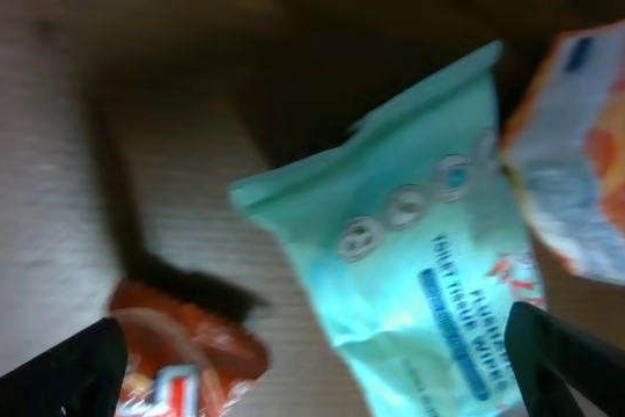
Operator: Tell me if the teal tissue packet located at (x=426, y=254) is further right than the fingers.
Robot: yes
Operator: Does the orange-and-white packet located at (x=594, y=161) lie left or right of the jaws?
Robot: right
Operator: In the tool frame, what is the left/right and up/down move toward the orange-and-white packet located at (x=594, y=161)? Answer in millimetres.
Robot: 80 millimetres right and 40 millimetres up
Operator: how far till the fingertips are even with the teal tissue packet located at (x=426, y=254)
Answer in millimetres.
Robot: 23 millimetres
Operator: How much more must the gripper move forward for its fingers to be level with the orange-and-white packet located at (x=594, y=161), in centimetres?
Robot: 2.8 centimetres
